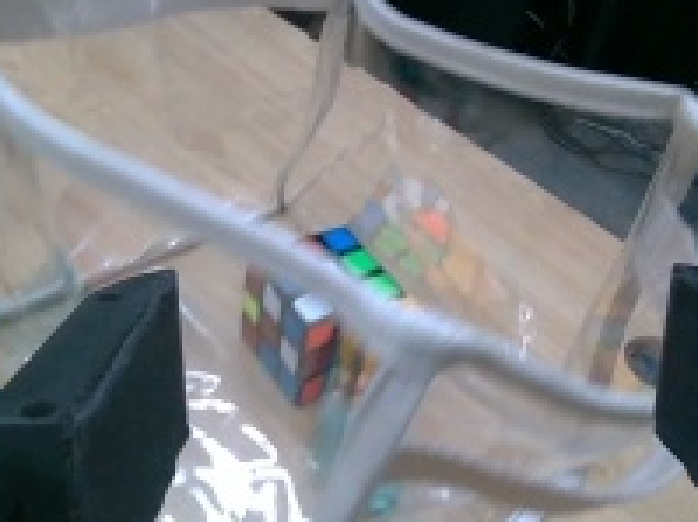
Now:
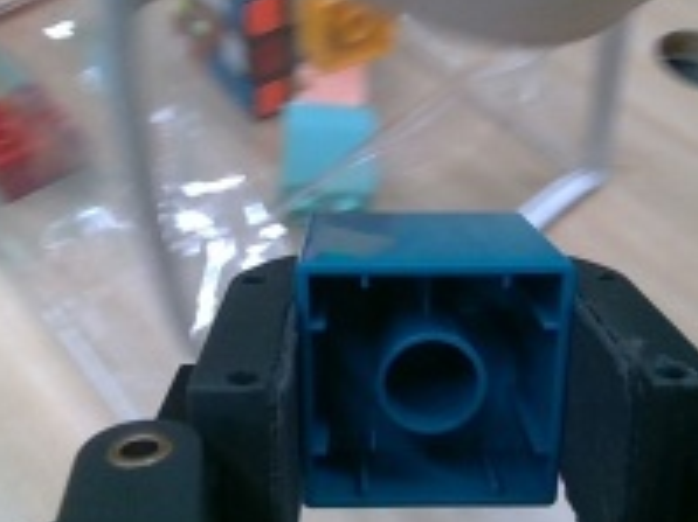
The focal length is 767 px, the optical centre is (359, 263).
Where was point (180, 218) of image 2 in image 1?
[235, 498]
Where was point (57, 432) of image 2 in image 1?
out of view
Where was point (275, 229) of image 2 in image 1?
[307, 507]
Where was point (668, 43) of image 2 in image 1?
[634, 345]
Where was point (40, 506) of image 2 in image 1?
out of view
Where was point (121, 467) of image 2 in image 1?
on the gripper
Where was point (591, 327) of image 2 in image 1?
on the gripper
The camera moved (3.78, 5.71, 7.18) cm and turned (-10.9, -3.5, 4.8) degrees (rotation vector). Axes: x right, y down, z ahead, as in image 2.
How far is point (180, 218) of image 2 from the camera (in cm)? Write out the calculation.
Match in image 1: (235, 498)
Lens distortion: small
With the camera's turn undone = (235, 498) rotated by (10.9, 3.5, -4.8) degrees = (300, 352)
Shift in y = 352 - 218 = 134 px
Pixels from centre = 352 - 263 = 89 px
Depth = (focal length * move down - pixels from centre * move ahead) / shift = (767 * 5.71 - 89 * 7.18) / 134 = (4379.57 - 639.02) / 134 = 3740.55 / 134 = 27.9 cm
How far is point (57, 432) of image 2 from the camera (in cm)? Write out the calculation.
Match in image 1: out of view, so can't triangulate
Depth: about 22.3 cm
